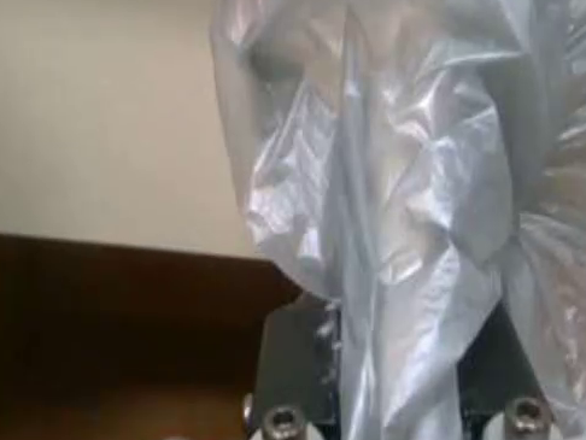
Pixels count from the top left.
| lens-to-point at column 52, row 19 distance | 33 cm. |
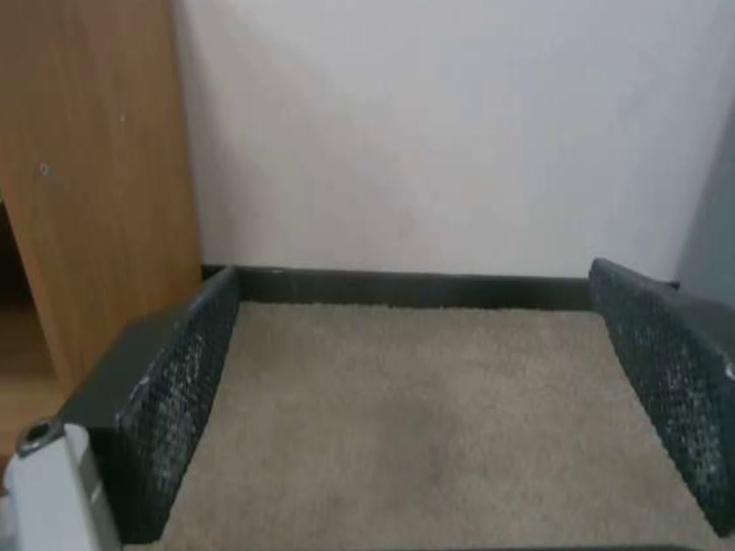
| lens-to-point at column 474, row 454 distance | 55 cm. |
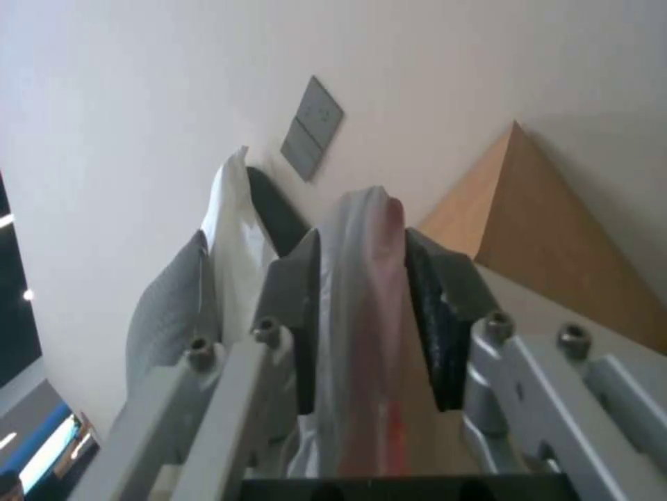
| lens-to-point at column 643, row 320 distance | 48 cm. |
